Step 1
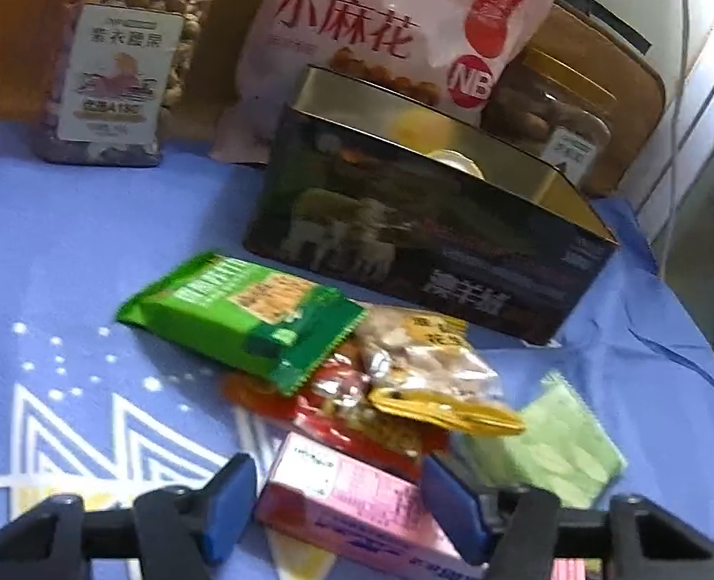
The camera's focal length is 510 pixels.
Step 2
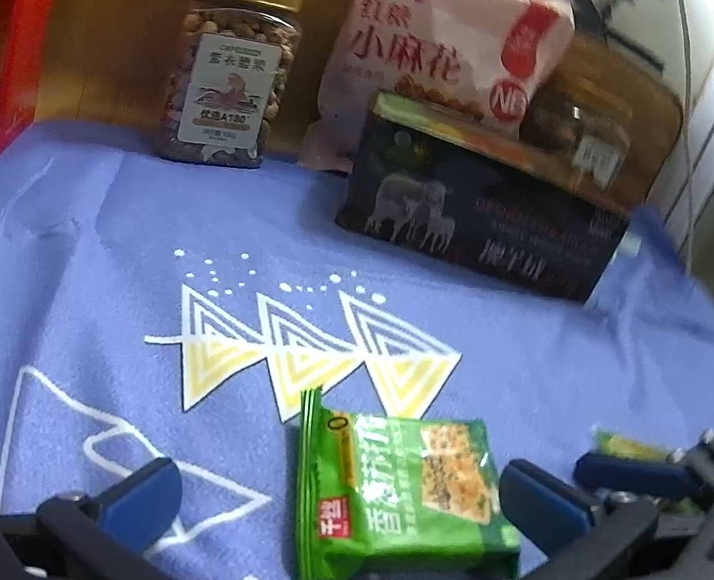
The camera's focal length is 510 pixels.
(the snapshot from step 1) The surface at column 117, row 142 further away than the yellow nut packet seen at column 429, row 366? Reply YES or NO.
YES
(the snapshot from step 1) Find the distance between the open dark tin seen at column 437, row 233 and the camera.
Its depth is about 26.9 centimetres.
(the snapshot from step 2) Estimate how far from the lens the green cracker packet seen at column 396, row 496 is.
Approximately 15.0 centimetres.
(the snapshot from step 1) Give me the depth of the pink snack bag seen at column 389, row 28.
32.7 centimetres, roughly.
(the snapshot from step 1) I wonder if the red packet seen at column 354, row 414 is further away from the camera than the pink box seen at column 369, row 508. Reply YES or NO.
YES
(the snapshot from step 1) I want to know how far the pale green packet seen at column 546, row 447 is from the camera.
20.2 centimetres.
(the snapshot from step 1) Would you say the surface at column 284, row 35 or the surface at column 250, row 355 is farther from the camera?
It would be the surface at column 284, row 35.
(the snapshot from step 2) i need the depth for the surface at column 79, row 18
Maybe 36.5 centimetres.
